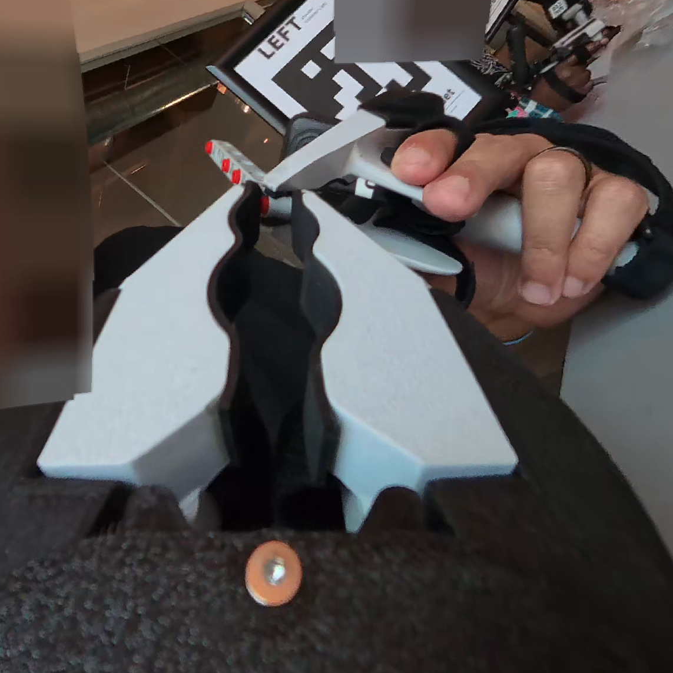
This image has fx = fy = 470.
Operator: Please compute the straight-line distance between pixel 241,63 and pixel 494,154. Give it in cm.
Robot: approx. 49.8 cm
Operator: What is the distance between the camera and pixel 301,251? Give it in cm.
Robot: approx. 12.6 cm
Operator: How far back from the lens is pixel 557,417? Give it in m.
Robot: approx. 0.078 m
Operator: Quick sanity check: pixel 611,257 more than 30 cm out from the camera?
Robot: no
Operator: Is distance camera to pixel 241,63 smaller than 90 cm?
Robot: yes
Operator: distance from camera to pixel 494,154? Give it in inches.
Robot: approx. 6.9 in
